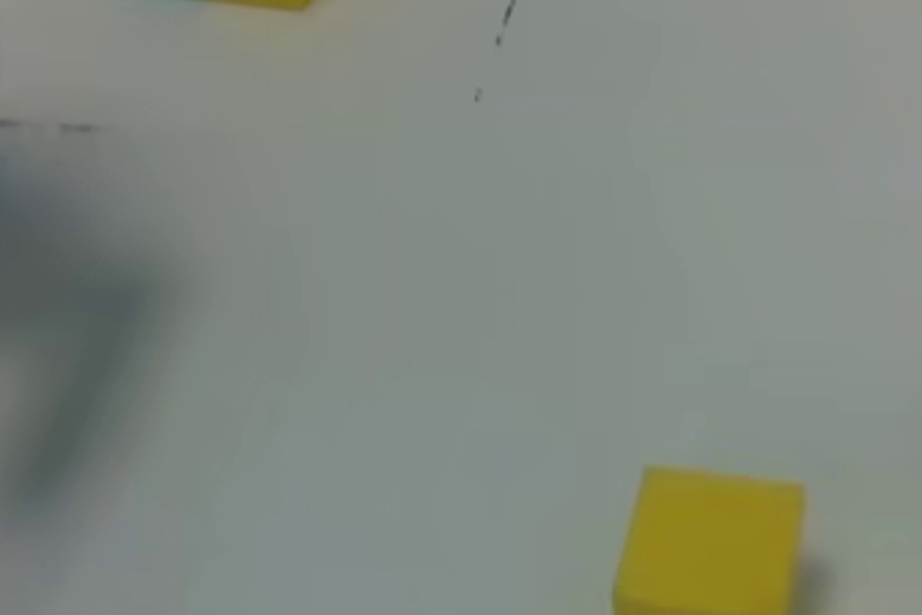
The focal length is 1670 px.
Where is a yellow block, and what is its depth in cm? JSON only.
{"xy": [714, 542], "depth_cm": 39.2}
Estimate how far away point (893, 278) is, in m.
0.490
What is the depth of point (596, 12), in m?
0.585
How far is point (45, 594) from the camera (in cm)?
44.8
